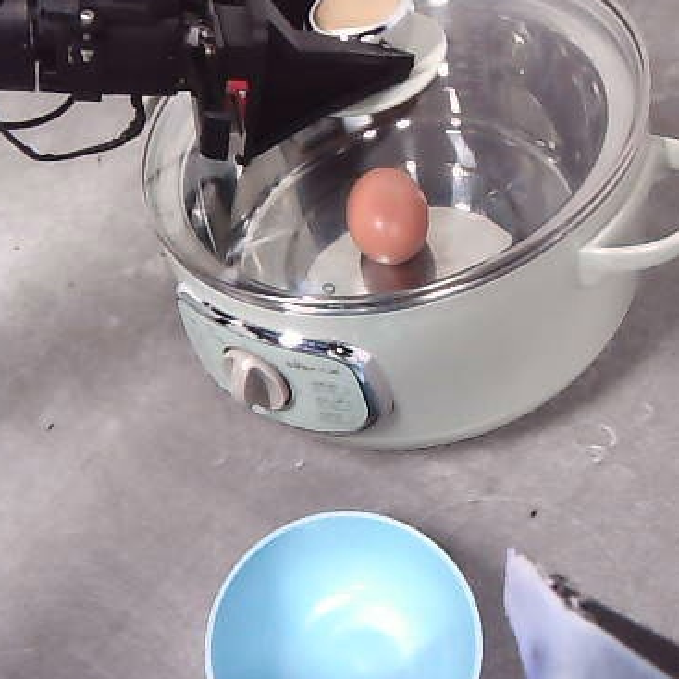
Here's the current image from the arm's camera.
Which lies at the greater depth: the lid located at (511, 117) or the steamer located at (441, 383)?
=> The lid.
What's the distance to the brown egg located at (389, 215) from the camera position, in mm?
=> ~434mm.
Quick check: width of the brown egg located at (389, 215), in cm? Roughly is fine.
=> ~4cm.
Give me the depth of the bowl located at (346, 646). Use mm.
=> ~401mm.
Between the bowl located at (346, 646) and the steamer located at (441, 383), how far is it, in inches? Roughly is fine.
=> ~5in.
